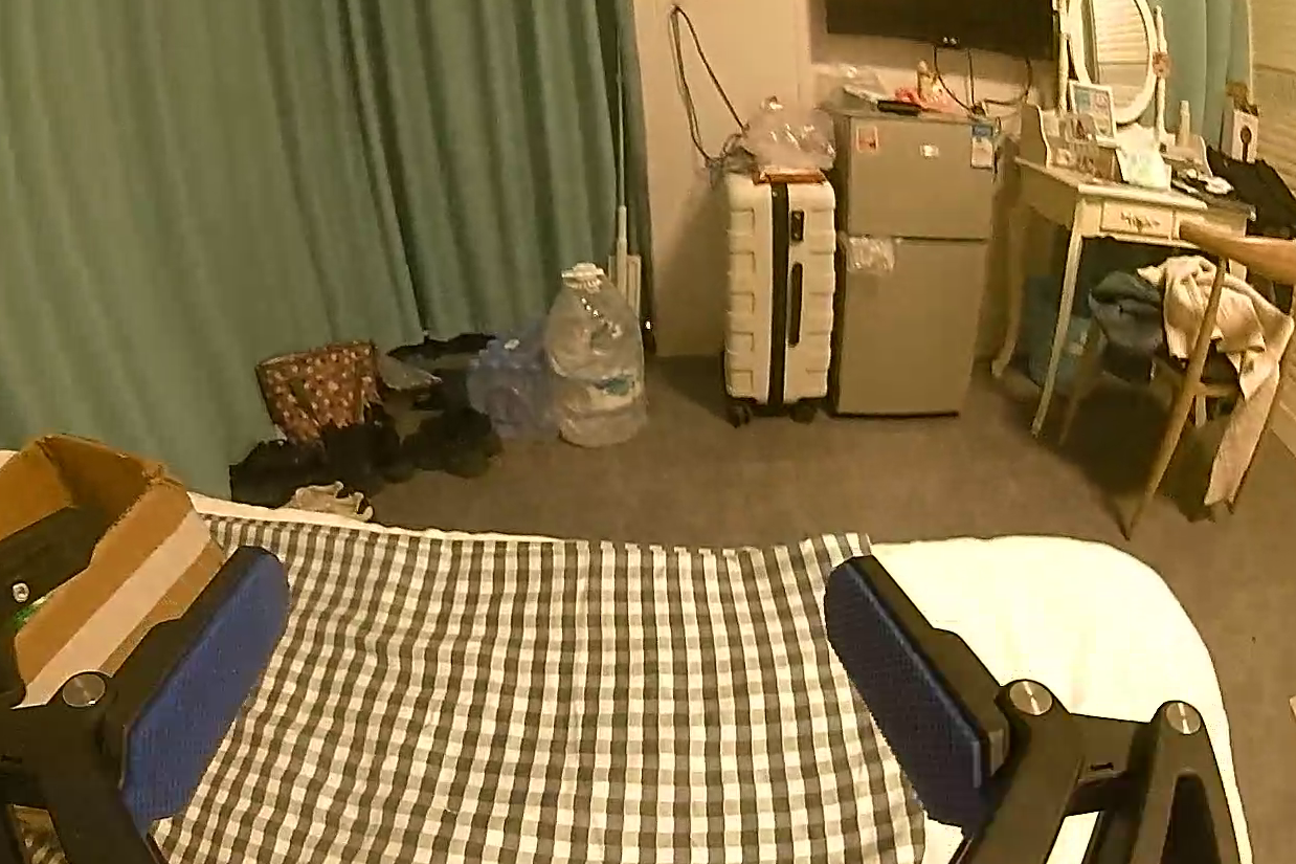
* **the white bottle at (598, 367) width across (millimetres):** 228
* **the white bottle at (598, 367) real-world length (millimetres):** 462
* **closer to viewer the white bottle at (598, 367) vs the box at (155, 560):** box
